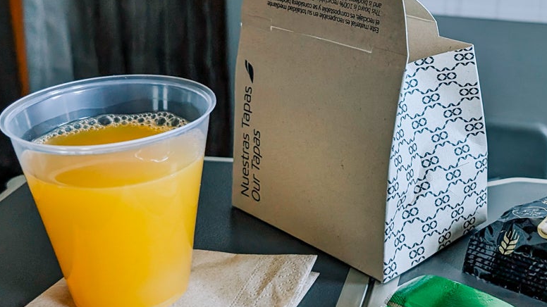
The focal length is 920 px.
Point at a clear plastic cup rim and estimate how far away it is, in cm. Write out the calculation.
Pixel: (101, 84)
Edges: (0, 124), (214, 100)
Apparent size = sqrt((214 - 0)**2 + (124 - 100)**2) = 215 px
Actual size ~ 7.9 cm
Depth = focal length * actual size / apparent size = 920 * 7.9 / 215 = 33.8 cm
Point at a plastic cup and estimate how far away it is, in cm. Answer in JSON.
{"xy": [117, 190], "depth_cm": 31.5}
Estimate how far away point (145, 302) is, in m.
0.339
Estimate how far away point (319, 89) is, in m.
0.376
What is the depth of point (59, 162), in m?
0.312
